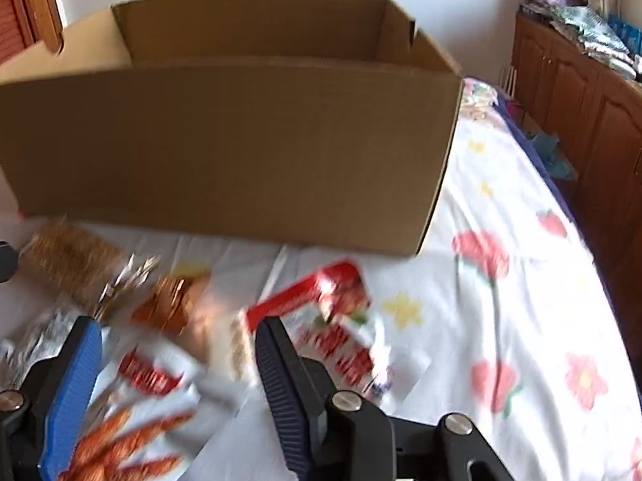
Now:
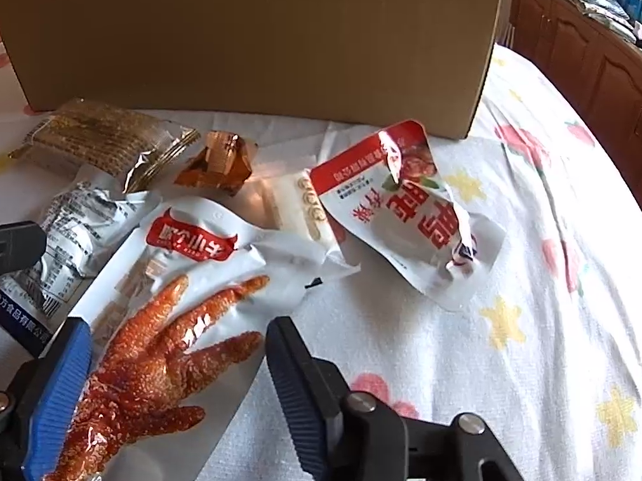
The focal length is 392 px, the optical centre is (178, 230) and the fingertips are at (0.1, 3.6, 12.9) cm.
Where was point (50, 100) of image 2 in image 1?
[39, 207]
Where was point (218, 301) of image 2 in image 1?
[149, 430]
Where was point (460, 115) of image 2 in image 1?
[409, 238]
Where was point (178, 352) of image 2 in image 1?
[113, 465]
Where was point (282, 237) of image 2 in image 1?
[213, 377]
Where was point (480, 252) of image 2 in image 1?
[395, 386]
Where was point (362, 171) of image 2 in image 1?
[295, 309]
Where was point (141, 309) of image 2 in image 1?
[95, 428]
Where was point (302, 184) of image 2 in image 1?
[235, 327]
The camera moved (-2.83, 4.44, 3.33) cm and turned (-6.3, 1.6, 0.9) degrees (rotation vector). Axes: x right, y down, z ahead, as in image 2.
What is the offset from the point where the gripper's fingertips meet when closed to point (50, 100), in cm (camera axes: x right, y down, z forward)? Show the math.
In image 1: (39, 207)
Lens distortion: too large to triangulate
Depth by eye: about 25.6 cm
Right of the camera: about -9.0 cm
Down from the camera: about -9.2 cm
Offset = (right, down, depth) - fingertips = (-9.0, -9.2, 25.6) - (0.1, 3.6, 12.9) = (-9.1, -12.8, 12.7) cm
Would the fingertips close on that exact spot? no
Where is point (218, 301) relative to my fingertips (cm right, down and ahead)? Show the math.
In image 1: (149, 430)
Lens distortion: too large to triangulate
Depth by eye: about 11.9 cm
Right of the camera = (x - centre x) * depth / focal length = (218 - 178) * 11.9 / 392 = 1.2 cm
Down from the camera = (y - centre y) * depth / focal length = (301 - 230) * 11.9 / 392 = 2.2 cm
Offset = (right, down, depth) - fingertips = (1.2, 2.2, 11.9) - (0.1, 3.6, 12.9) = (1.1, -1.4, -1.0) cm
Would the fingertips close on that exact spot? maybe
